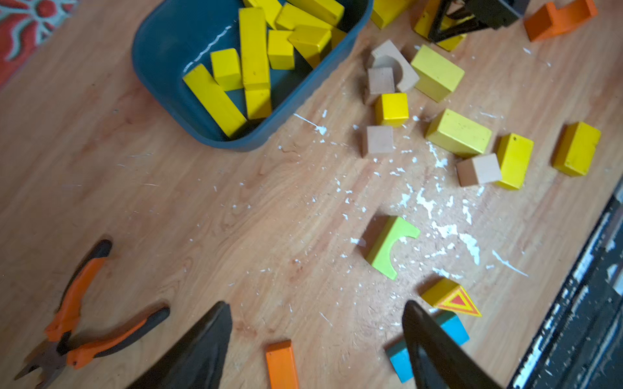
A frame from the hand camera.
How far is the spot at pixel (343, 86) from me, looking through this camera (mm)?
Estimated at 286 millimeters.
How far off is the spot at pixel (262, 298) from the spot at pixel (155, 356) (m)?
Close to 0.136 meters.
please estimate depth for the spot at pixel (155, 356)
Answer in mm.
251 millimeters.
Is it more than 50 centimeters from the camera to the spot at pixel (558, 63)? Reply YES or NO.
NO
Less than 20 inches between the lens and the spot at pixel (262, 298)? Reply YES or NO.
YES
